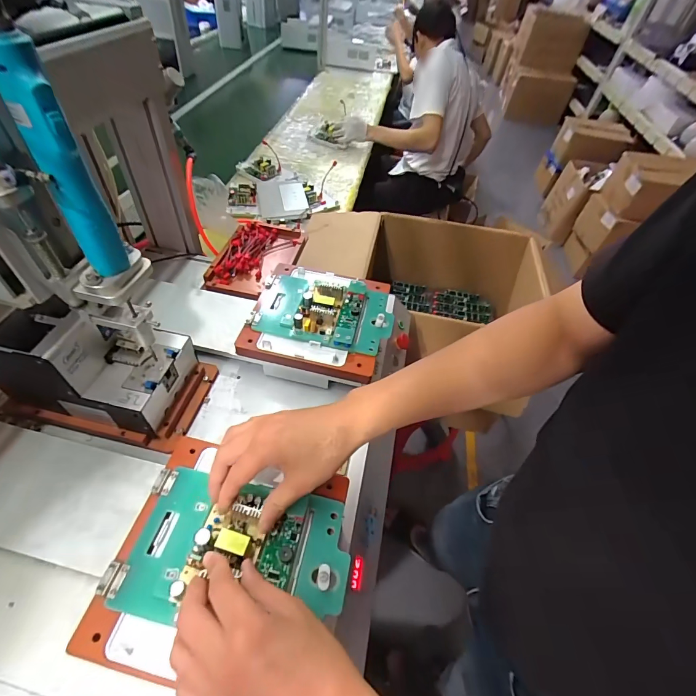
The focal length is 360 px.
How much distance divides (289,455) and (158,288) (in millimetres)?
445

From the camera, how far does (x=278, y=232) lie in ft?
2.522

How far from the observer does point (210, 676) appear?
23.1 centimetres

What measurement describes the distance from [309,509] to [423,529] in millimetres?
1009

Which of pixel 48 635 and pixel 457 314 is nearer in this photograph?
pixel 48 635

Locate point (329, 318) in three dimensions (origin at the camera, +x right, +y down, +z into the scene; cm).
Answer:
(-3.0, -4.3, 53.6)

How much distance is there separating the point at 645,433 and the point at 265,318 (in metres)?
0.444

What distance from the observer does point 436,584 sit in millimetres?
1172

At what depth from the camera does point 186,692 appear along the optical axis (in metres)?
0.241

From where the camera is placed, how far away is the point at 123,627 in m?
0.298

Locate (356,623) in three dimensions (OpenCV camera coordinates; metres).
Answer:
(0.007, 0.290, 0.383)

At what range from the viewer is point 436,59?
134.4 centimetres

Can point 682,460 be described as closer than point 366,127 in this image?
Yes

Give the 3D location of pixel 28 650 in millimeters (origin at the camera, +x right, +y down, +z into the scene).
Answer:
(-303, 286, 329)

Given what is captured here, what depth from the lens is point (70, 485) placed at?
0.399 metres

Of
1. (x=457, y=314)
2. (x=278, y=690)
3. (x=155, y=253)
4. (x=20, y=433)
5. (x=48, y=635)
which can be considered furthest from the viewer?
(x=457, y=314)

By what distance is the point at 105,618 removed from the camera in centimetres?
29.9

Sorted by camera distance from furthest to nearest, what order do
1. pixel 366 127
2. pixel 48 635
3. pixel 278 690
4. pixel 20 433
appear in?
pixel 366 127
pixel 20 433
pixel 48 635
pixel 278 690

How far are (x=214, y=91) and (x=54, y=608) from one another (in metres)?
2.246

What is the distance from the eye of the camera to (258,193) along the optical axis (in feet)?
3.639

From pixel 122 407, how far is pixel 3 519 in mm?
159

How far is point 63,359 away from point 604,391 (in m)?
0.528
